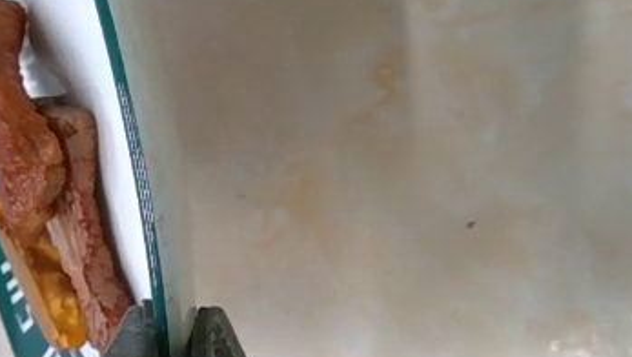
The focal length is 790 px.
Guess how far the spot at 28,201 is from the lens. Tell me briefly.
Around 0.181 m.

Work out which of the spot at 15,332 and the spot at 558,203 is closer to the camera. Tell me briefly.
Should be the spot at 558,203.

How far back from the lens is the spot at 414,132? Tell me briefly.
0.198 m, roughly.

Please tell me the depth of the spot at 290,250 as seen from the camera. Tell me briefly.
Roughly 0.237 m.

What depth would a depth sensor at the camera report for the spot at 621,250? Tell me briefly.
Roughly 0.164 m.

